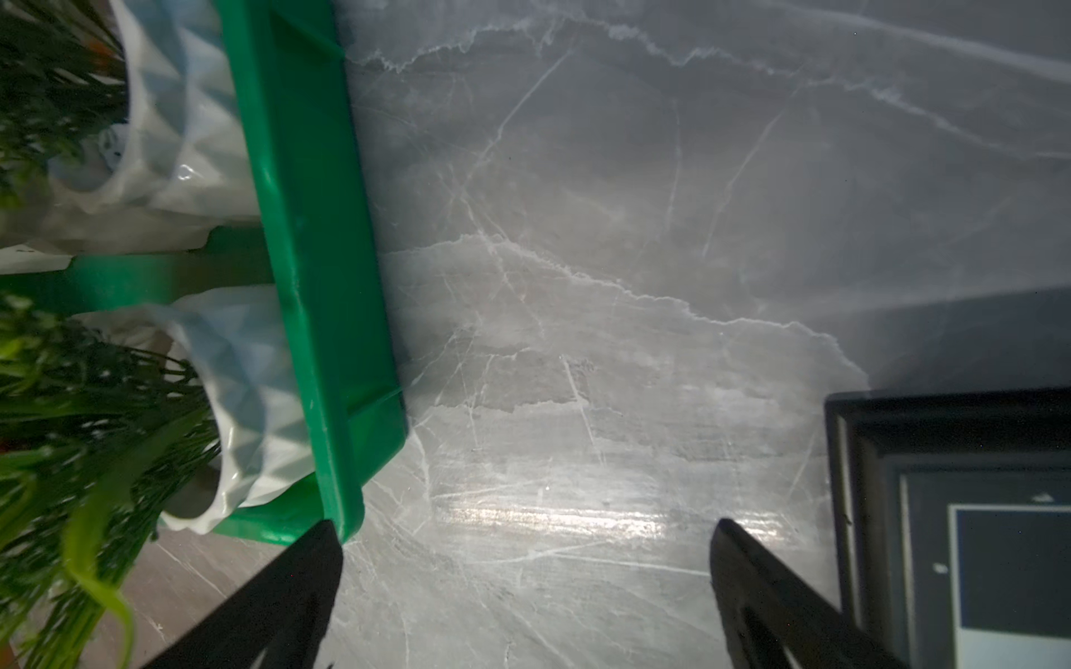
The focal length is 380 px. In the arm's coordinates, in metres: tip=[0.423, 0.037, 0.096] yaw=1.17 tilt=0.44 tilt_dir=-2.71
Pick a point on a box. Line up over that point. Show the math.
Box: pixel (313, 232)
Where the gripper would land: (587, 414)
Gap right in the picture ~ -0.105 m
Gap up in the picture ~ 0.076 m
Picture right, in the arm's axes = (cos(yaw), sin(yaw)) = (cos(1.17), sin(1.17)) = (0.390, 0.921)
Picture up, in the arm's axes = (-sin(yaw), cos(yaw)) = (-0.921, 0.390)
Move = gap right * picture right + gap up * picture up = -0.105 * (0.390, 0.921) + 0.076 * (-0.921, 0.390) = (-0.111, -0.067) m
Goal = tip + move = (0.423, 0.037) + (-0.111, -0.067) = (0.312, -0.030) m
Distance to move = sqrt((-0.111)**2 + (-0.067)**2) = 0.130 m
Lined up to begin with (within 0.02 m)? 0.130 >= 0.02, so no
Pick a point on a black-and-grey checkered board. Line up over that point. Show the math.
Black-and-grey checkered board: pixel (957, 519)
Where the gripper would land: (587, 414)
Gap right in the picture ~ 0.108 m
Gap up in the picture ~ 0.001 m
Picture right, in the arm's axes = (cos(yaw), sin(yaw)) = (cos(1.17), sin(1.17)) = (0.390, 0.921)
Picture up, in the arm's axes = (-sin(yaw), cos(yaw)) = (-0.921, 0.390)
Move = gap right * picture right + gap up * picture up = 0.108 * (0.390, 0.921) + 0.001 * (-0.921, 0.390) = (0.041, 0.100) m
Goal = tip + move = (0.423, 0.037) + (0.041, 0.100) = (0.464, 0.137) m
Distance to move = sqrt(0.041**2 + 0.100**2) = 0.108 m
Lined up to begin with (within 0.02 m)? 0.108 >= 0.02, so no
